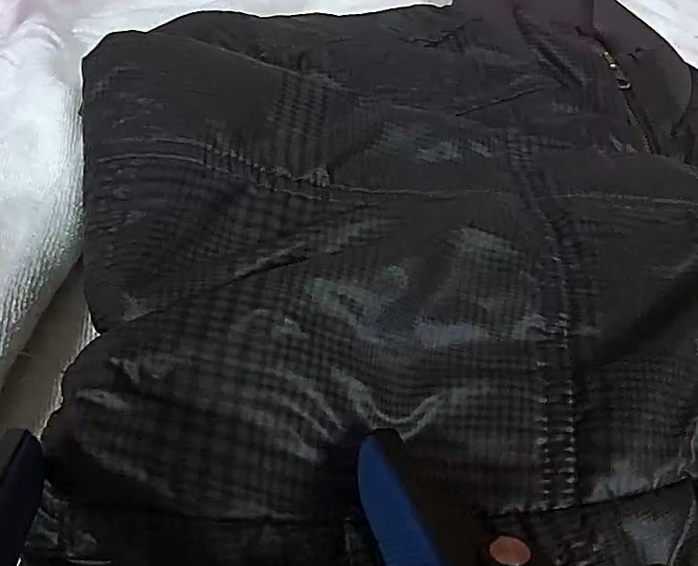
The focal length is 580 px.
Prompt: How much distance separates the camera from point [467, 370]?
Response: That's 138 mm.

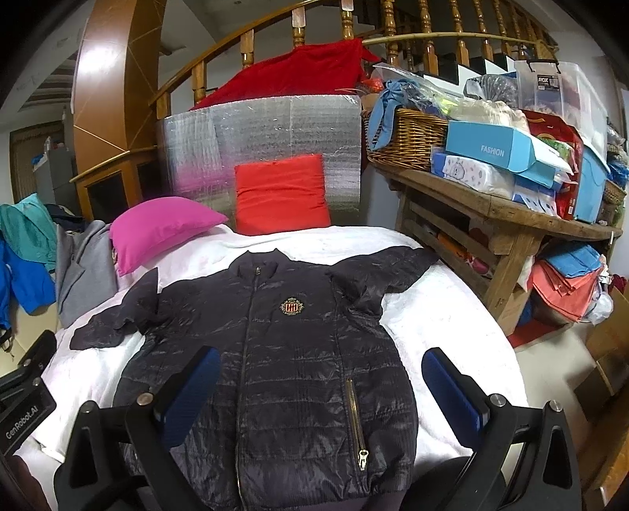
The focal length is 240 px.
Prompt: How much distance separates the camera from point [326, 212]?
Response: That's 1031 mm.

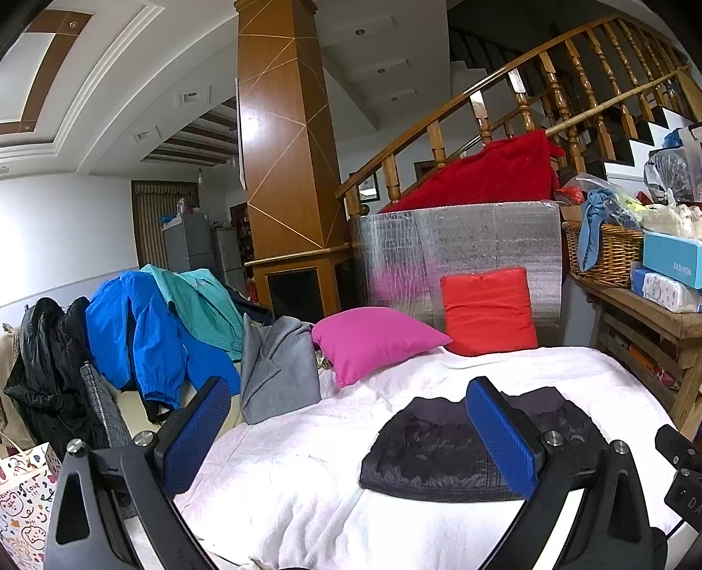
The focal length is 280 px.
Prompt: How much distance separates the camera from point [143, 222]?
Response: That's 3427 mm.

